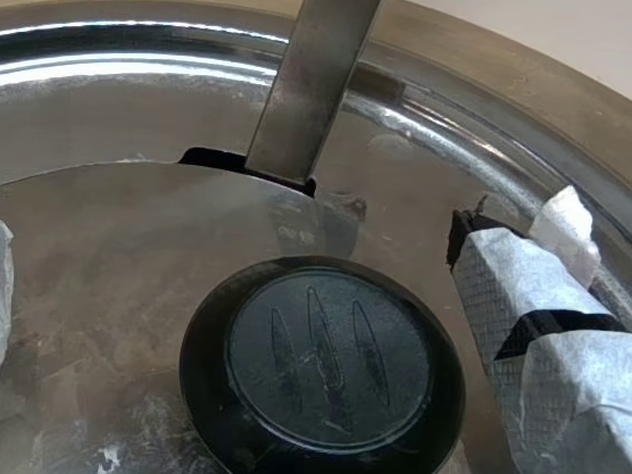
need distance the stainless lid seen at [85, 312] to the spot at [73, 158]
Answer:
Approximately 4.2 cm.
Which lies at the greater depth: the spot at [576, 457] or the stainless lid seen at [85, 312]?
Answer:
The stainless lid seen at [85, 312] sits farther back.
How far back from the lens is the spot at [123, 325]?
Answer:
Somewhere near 13.5 cm.
